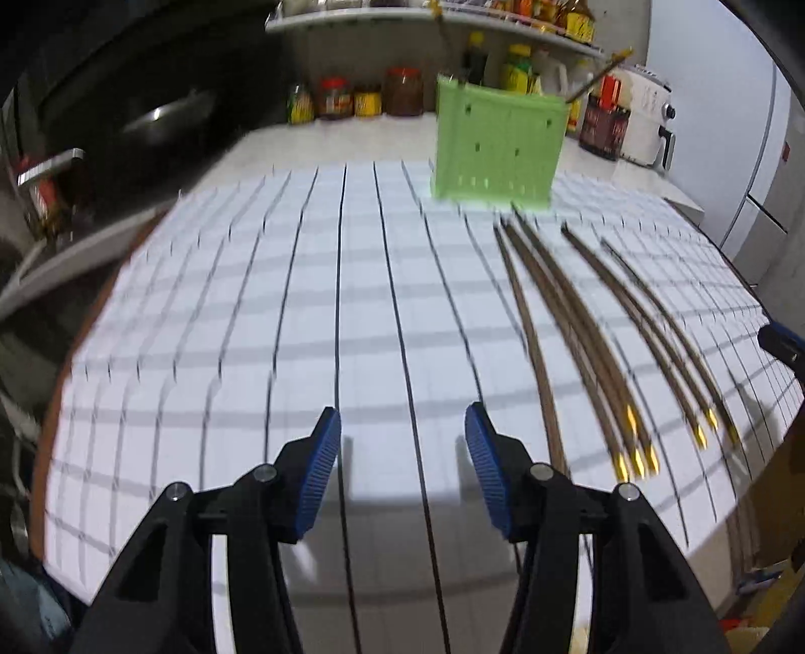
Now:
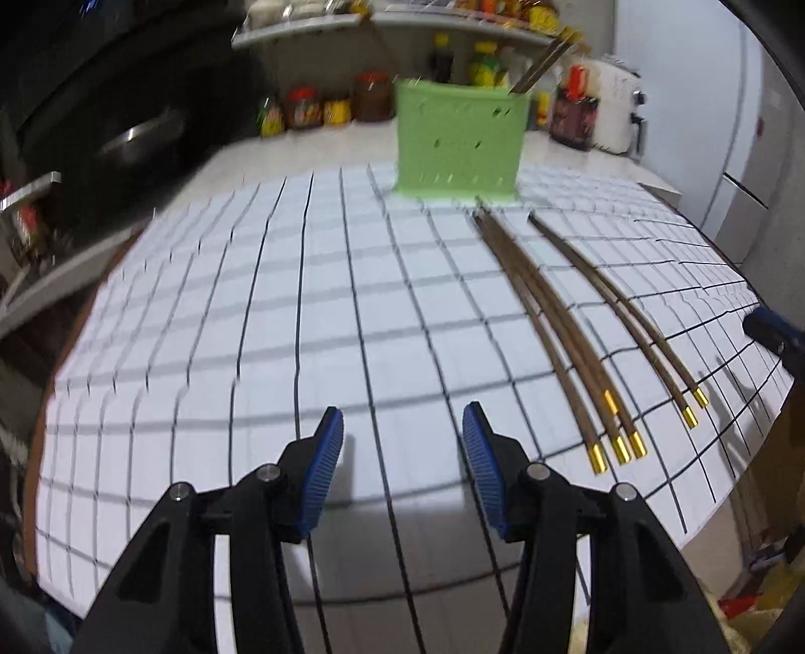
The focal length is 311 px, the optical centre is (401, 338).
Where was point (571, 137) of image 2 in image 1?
[600, 146]
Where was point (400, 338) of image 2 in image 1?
[440, 345]
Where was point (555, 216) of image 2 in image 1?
[586, 229]
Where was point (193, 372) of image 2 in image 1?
[225, 363]
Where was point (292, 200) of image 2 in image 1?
[326, 192]
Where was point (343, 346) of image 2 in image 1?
[383, 348]
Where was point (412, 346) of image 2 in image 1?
[452, 353]
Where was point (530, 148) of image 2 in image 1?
[560, 154]
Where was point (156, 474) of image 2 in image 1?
[185, 465]
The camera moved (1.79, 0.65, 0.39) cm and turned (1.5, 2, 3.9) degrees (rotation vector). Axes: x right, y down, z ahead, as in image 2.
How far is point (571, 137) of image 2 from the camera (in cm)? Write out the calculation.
Match in image 1: (600, 146)
Lens distortion: too large to triangulate
Depth by eye ≈ 54.7 cm
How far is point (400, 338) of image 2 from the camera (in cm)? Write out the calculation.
Match in image 1: (440, 345)
Lens distortion: small
Corrected for the turn = (440, 345) rotated by (-1.5, -2, -3.9) degrees = (430, 351)
Disparity in x = 430 - 400 = 30 px
Pixels from centre = 430 - 401 = 29 px
Depth = (focal length * move right - pixels from centre * move ahead) / disparity = (311 * 1.79 - 29 * 0.39) / 30 = (556.69 - 11.31) / 30 = 545.38 / 30 = 18.2 cm
